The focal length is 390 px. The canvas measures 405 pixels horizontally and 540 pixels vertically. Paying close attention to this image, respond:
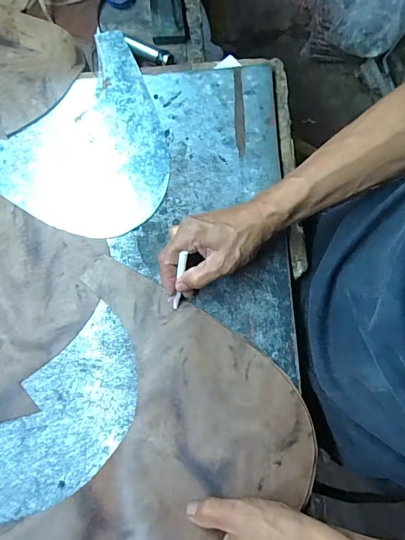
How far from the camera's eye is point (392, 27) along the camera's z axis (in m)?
1.399

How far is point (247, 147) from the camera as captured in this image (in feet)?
1.660

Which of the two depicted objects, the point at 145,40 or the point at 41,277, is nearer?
the point at 41,277

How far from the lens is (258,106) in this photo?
517mm

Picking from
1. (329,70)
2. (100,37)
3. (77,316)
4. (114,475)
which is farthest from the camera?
(329,70)

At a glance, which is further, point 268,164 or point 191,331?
point 268,164

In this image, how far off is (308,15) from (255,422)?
1.910 meters

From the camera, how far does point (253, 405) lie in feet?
1.385

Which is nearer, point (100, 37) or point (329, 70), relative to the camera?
point (100, 37)

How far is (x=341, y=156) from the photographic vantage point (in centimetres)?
37.3

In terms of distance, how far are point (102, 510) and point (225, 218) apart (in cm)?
30.5

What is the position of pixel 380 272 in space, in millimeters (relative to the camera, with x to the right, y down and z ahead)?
(149, 1, 334)

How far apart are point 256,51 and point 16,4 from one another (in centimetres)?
141.5

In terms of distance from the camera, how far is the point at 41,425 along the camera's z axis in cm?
42.7

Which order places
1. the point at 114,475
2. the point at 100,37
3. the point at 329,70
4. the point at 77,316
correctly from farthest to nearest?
the point at 329,70 > the point at 100,37 > the point at 77,316 > the point at 114,475

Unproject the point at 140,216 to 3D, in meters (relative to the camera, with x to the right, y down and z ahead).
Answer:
(-0.079, -0.069, 0.490)

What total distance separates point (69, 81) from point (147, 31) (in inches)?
6.13

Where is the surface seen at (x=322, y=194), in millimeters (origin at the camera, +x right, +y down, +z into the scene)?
(119, -76, 390)

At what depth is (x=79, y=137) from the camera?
52.0 cm

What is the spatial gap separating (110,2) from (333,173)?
511 millimetres

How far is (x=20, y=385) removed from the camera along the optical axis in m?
0.435

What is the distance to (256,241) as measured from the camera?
39.8 centimetres

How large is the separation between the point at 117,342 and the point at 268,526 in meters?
0.224
